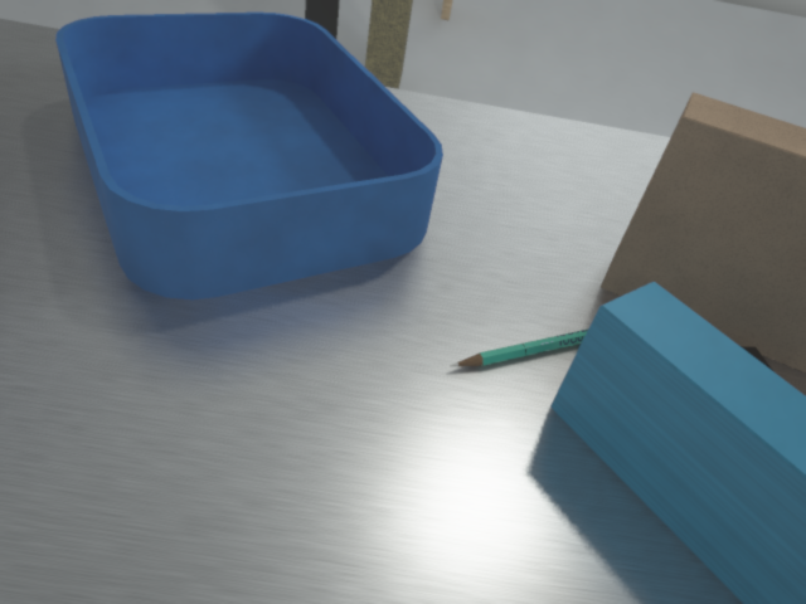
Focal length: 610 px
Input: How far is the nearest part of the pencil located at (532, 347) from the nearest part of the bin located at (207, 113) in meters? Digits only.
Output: 0.091
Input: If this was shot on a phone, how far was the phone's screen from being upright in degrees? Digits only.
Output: 42
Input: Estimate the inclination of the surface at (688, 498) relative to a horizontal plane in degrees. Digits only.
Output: 90
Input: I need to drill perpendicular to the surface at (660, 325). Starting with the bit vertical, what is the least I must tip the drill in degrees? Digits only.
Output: 0
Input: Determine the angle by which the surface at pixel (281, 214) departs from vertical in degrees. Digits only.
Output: 0
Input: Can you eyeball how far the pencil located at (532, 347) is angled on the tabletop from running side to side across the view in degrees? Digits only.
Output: 22
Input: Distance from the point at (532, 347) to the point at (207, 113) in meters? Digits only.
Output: 0.316
